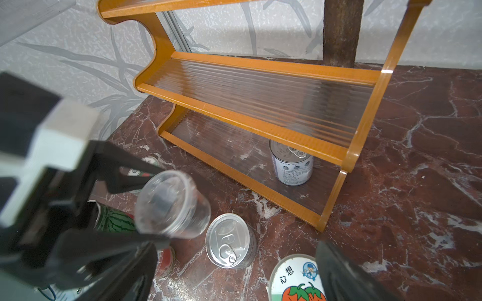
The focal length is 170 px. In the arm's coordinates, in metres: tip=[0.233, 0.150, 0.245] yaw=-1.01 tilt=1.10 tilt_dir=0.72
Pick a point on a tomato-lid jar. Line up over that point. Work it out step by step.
Tomato-lid jar: pixel (294, 281)
Going straight down, the gripper lands at: (272, 266)
Error right in the picture ≈ 0.025 m
Error up in the picture ≈ -0.015 m
Picture right, in the arm's axes = (cos(yaw), sin(yaw)) = (cos(-1.01), sin(-1.01)) = (0.532, -0.847)
Picture up, in the arm's axes = (-sin(yaw), cos(yaw)) = (0.847, 0.532)
Move = error right × picture right + error up × picture up = 0.025 × (0.532, -0.847) + (-0.015) × (0.847, 0.532) = (0.001, -0.029) m
Goal = tip + move = (0.233, 0.150) + (0.001, -0.029) = (0.234, 0.121) m
Length of the move = √(0.001² + (-0.029)²) = 0.029 m
Lined up before the move (within 0.02 m)? 0.029 ≥ 0.02, so no
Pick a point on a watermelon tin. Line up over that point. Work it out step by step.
Watermelon tin: pixel (115, 221)
Going straight down, the gripper lands at: (272, 266)
Error right in the picture ≈ -0.293 m
Error up in the picture ≈ 0.071 m
Picture right, in the arm's axes = (cos(yaw), sin(yaw)) = (cos(-1.01), sin(-1.01)) = (0.532, -0.847)
Picture up, in the arm's axes = (-sin(yaw), cos(yaw)) = (0.847, 0.532)
Move = error right × picture right + error up × picture up = -0.293 × (0.532, -0.847) + 0.071 × (0.847, 0.532) = (-0.096, 0.286) m
Goal = tip + move = (0.233, 0.150) + (-0.096, 0.286) = (0.137, 0.436) m
Length of the move = √((-0.096)² + 0.286²) = 0.302 m
Lined up before the move (within 0.02 m)? 0.302 ≥ 0.02, so no
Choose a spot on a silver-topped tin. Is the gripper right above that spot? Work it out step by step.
Silver-topped tin: pixel (230, 241)
Going straight down, the gripper lands at: (272, 266)
Error right in the picture ≈ -0.067 m
Error up in the picture ≈ 0.034 m
Picture right, in the arm's axes = (cos(yaw), sin(yaw)) = (cos(-1.01), sin(-1.01)) = (0.532, -0.847)
Picture up, in the arm's axes = (-sin(yaw), cos(yaw)) = (0.847, 0.532)
Move = error right × picture right + error up × picture up = -0.067 × (0.532, -0.847) + 0.034 × (0.847, 0.532) = (-0.007, 0.075) m
Goal = tip + move = (0.233, 0.150) + (-0.007, 0.075) = (0.226, 0.225) m
Length of the move = √((-0.007)² + 0.075²) = 0.075 m
Lined up (within 0.02 m)? 0.075 ≥ 0.02, so no
